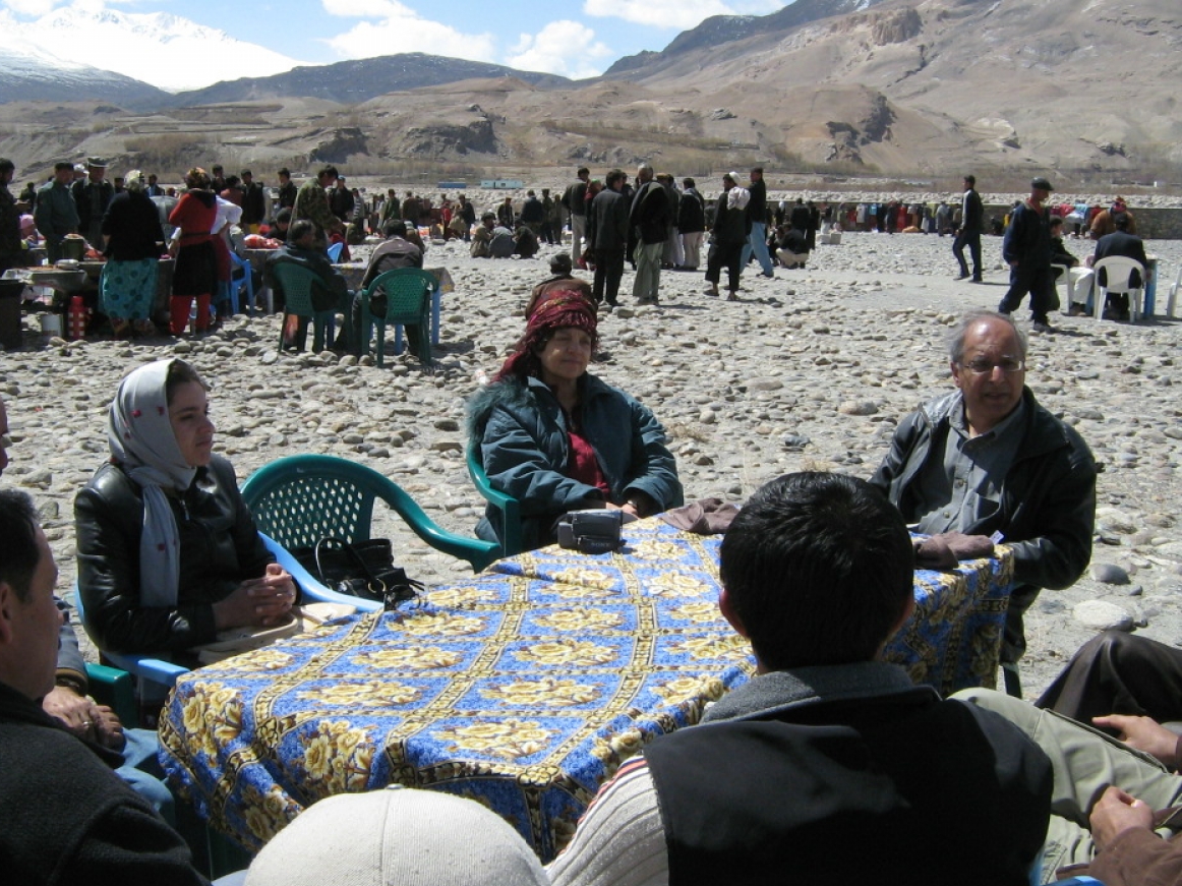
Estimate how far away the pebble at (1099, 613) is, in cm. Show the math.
Endpoints: (1072, 615), (1132, 615)
Real size: about 25.4 cm
Apparent size = 1132 - 1072 = 60 px
Focal length: about 1140 px
Depth = focal length * real size / apparent size = 1140 * 25.4 / 60 = 482.6 cm
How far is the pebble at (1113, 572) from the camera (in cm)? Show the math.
Endpoints: (1090, 572), (1129, 576)
Real size: about 17.7 cm
Apparent size = sqrt((1129 - 1090)^2 + (576 - 572)^2) = 39 px
Depth = focal length * real size / apparent size = 1140 * 17.7 / 39 = 517.4 cm
